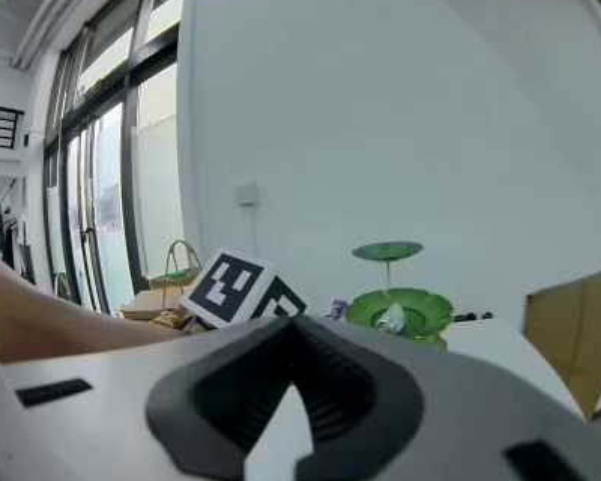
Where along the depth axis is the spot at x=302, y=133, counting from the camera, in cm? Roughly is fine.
about 80 centimeters
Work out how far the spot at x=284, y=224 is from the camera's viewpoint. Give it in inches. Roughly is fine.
about 35 inches
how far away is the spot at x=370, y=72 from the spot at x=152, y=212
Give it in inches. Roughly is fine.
about 68 inches
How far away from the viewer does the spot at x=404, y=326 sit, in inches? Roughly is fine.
about 15 inches
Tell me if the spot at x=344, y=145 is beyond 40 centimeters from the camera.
yep
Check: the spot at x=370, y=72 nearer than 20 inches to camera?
nope
